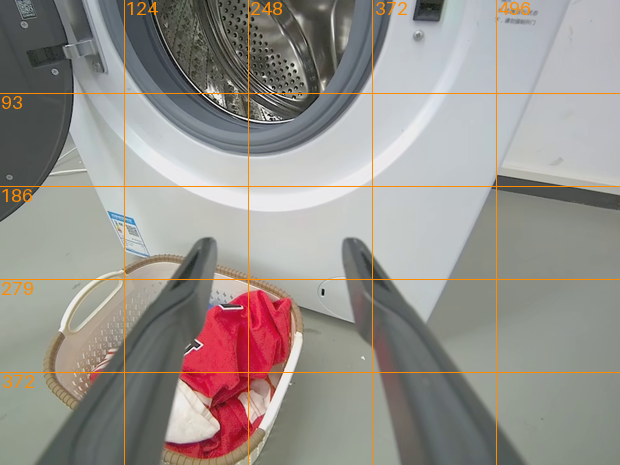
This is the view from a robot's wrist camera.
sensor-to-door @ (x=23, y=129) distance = 14.4 in
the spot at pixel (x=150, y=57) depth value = 16.0 in
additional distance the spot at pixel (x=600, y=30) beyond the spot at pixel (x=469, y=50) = 16.2 in
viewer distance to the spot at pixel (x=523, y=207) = 35.2 in
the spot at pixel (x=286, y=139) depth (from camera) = 15.5 in
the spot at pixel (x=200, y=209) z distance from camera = 19.6 in
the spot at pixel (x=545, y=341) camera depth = 23.3 in
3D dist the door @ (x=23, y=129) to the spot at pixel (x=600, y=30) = 41.8 in
